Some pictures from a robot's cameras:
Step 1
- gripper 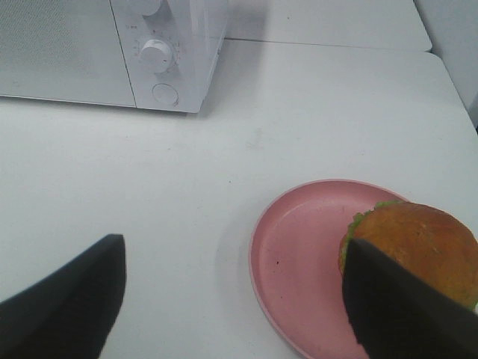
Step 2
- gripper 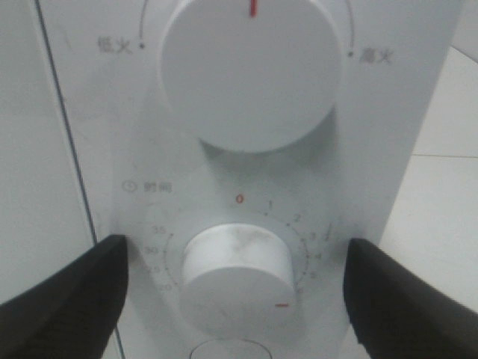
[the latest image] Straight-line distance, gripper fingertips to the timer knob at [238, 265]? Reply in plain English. Straight-line range from the fingertips to the timer knob at [238, 265]: 14 mm.
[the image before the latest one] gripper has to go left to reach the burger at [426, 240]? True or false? False
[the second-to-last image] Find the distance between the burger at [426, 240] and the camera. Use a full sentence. From the lens, the burger at [426, 240] is about 294 mm away.
